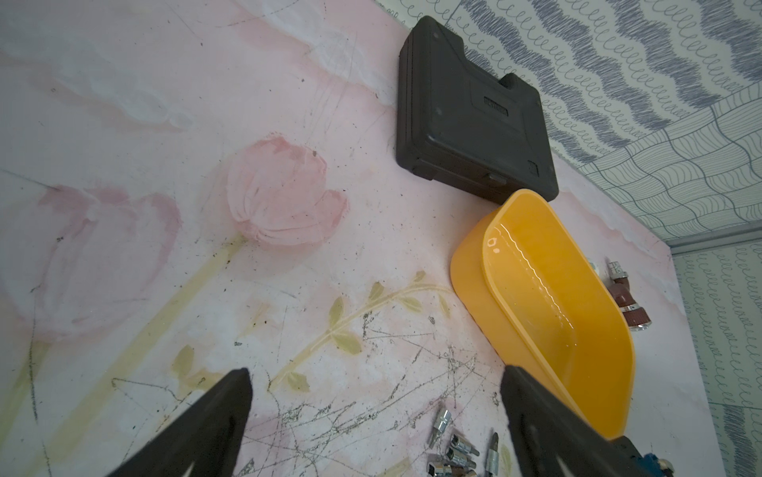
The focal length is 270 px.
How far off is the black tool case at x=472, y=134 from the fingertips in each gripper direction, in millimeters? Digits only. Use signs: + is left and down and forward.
[-111, -43, 259]

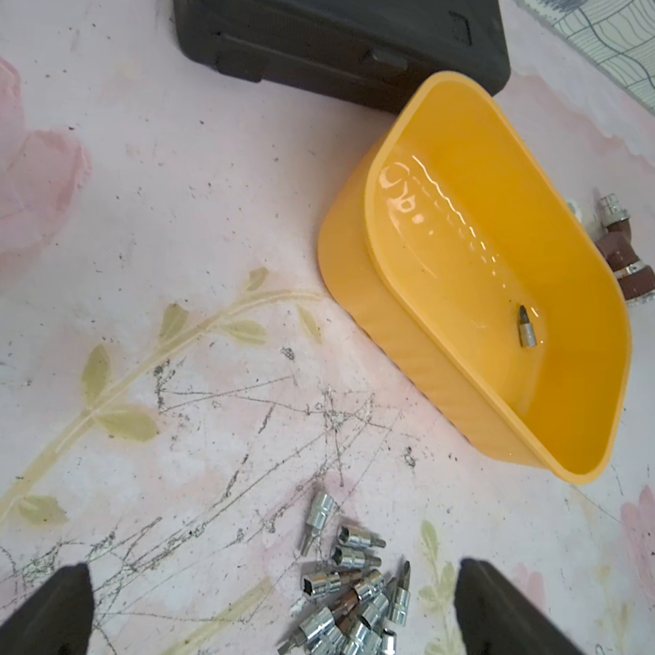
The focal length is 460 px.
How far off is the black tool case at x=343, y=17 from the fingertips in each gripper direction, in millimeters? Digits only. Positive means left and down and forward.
[-38, -120, 230]

